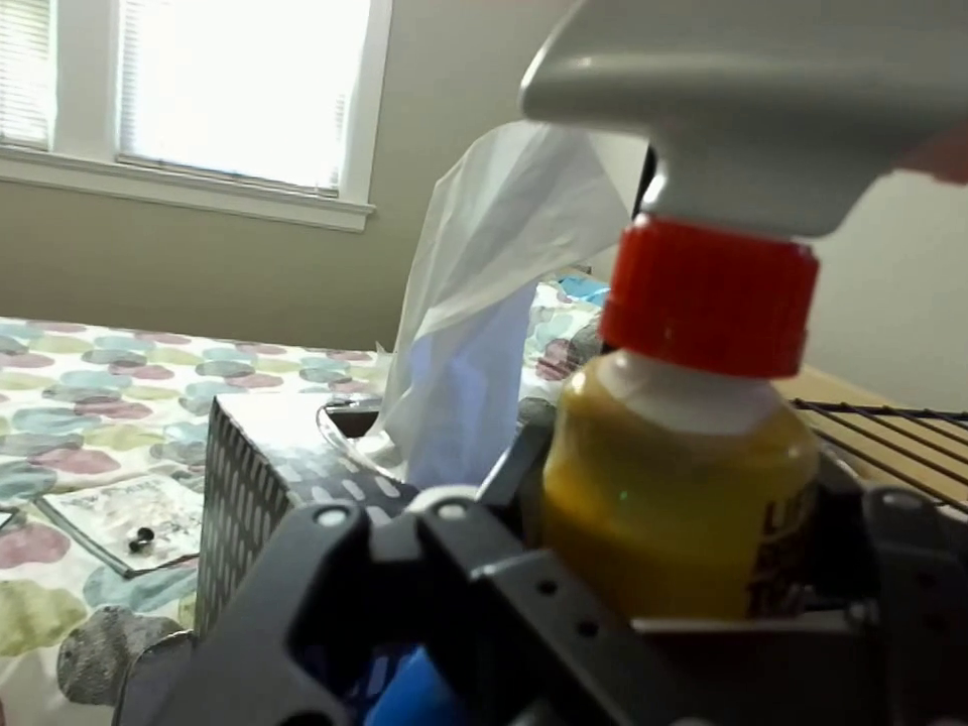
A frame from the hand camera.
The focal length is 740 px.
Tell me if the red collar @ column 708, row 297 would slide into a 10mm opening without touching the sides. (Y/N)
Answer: N
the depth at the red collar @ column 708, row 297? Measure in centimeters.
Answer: 11.5cm
